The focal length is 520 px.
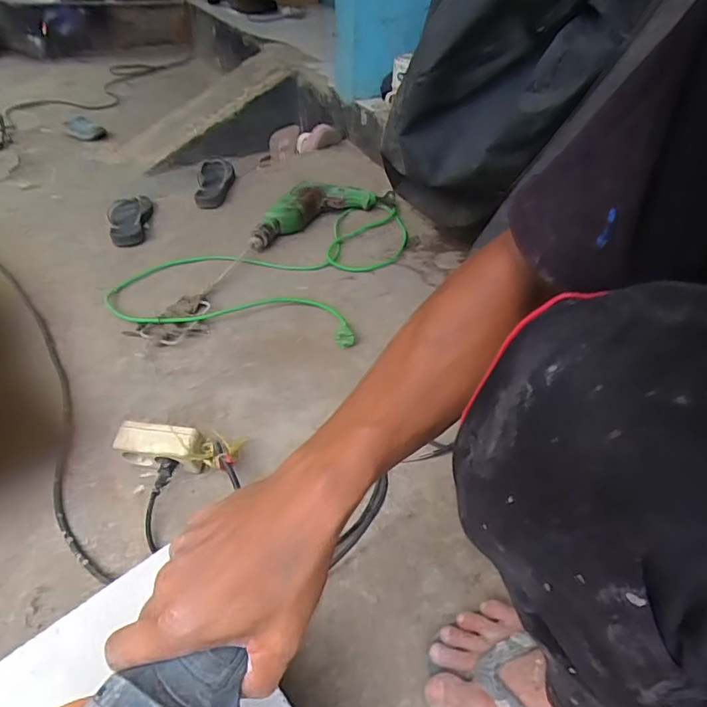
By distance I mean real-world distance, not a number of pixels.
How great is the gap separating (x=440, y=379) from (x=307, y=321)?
569 millimetres

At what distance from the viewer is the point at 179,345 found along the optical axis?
84.0 centimetres

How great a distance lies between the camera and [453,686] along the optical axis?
0.460 meters

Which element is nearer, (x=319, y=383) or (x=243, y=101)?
(x=319, y=383)

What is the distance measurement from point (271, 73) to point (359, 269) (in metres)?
0.992

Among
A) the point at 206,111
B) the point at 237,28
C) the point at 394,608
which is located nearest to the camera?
the point at 394,608

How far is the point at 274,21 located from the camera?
6.836 ft

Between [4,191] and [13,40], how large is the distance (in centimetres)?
113.5

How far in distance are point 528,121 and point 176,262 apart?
67.4cm

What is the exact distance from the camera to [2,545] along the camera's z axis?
60.8 cm

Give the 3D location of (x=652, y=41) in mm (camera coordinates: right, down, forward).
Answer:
(295, -308, 511)

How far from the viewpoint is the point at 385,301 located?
915 millimetres

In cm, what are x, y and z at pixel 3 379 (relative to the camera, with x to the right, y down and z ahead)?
(-53.0, 4.0, 78.6)

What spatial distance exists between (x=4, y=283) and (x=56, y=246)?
0.518 ft

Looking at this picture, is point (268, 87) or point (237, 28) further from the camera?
point (237, 28)

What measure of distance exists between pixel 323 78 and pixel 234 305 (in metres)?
0.978

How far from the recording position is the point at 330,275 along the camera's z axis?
3.150 feet

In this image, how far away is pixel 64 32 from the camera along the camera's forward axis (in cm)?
205.9

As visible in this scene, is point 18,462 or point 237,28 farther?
point 237,28

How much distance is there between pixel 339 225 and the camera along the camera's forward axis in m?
1.087

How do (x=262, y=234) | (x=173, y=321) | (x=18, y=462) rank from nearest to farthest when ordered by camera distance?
(x=18, y=462) < (x=173, y=321) < (x=262, y=234)

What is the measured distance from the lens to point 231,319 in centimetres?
88.0

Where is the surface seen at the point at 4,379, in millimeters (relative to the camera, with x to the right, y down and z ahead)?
(-529, 40, 786)
